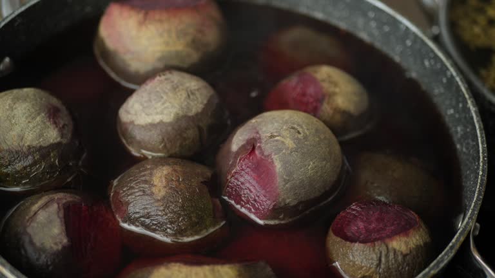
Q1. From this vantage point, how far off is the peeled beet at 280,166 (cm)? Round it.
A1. approx. 41 centimetres

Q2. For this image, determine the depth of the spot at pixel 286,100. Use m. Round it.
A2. approx. 0.48 metres

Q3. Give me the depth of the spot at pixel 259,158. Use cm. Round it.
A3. approx. 41 centimetres

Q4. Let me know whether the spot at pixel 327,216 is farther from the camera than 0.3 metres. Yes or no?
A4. yes

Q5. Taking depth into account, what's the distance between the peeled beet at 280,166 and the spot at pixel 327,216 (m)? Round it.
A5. approx. 0.05 metres

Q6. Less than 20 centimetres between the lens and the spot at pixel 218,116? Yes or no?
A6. no

